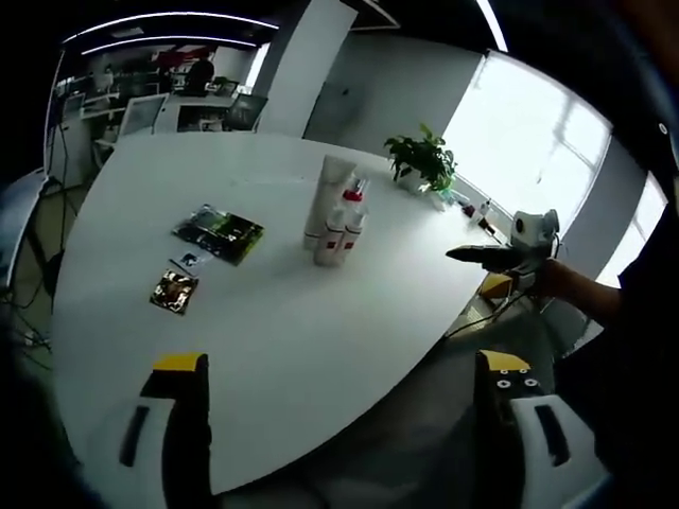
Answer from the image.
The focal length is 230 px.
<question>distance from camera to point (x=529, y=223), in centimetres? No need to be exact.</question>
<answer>25</answer>
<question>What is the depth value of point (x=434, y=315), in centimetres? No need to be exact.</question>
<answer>42</answer>
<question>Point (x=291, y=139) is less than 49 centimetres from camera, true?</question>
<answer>No</answer>
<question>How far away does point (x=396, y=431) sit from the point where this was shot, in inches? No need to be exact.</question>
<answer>9</answer>
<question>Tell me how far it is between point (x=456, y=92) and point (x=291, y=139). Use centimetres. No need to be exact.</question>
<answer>218</answer>
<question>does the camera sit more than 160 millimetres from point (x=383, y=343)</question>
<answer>Yes</answer>
